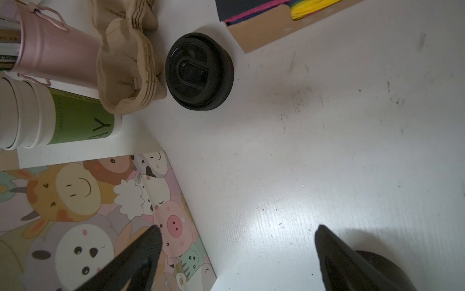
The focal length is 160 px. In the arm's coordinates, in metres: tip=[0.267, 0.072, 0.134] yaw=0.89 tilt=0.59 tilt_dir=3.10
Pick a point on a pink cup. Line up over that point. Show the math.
Pink cup: at (58, 51)
Going straight down, the gripper lands at: (271, 182)
Gap right in the image ≈ -0.301 m
Gap up in the image ≈ 0.177 m
Image right, in the arm's axes = (cos(yaw), sin(yaw)) = (cos(0.89), sin(0.89)) = (0.629, 0.777)
Image up, in the arm's axes = (-sin(yaw), cos(yaw)) = (-0.777, 0.629)
Move = gap right · image right + gap up · image up = -0.301 · (0.629, 0.777) + 0.177 · (-0.777, 0.629) = (-0.327, -0.123) m
New position = tip + move = (0.267, 0.072) + (-0.327, -0.123) = (-0.060, -0.051) m
Length of the move = √((-0.327)² + (-0.123)²) = 0.349 m
Lined up before moving (within 0.02 m)? 0.349 ≥ 0.02, so no
